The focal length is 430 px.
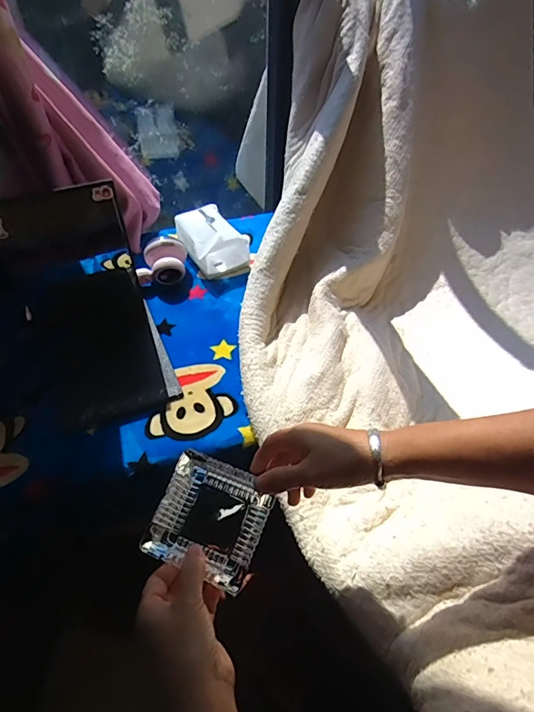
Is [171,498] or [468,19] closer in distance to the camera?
[171,498]

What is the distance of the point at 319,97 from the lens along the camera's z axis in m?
0.778

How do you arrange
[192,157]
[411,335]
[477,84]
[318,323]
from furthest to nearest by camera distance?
[192,157], [477,84], [411,335], [318,323]

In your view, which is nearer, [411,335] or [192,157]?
[411,335]

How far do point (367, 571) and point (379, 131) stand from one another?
72.2 centimetres

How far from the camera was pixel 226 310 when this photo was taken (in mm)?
769

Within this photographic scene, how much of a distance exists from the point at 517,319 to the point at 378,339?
0.307 m

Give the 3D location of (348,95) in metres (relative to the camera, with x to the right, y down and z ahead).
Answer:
(0.135, -0.433, 0.739)

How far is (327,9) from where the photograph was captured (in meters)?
0.745

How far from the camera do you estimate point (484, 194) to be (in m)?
1.004

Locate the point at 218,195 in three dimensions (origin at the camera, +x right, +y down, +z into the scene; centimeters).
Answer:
(-12.9, -42.2, 116.0)

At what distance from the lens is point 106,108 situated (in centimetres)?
122.3

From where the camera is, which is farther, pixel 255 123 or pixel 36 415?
pixel 255 123

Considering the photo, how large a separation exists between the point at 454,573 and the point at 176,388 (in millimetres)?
434

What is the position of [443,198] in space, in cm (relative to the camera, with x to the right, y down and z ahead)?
(39.4, -35.1, 99.3)

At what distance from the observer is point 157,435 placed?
61.8cm

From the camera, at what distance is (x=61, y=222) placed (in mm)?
840

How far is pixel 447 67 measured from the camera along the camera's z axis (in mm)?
865

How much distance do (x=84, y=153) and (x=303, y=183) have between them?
1.250ft

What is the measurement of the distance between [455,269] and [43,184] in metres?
0.793

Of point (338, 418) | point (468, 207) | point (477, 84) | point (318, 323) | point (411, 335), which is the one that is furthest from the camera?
point (468, 207)

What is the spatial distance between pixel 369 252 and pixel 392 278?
82mm

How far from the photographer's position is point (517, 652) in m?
0.340
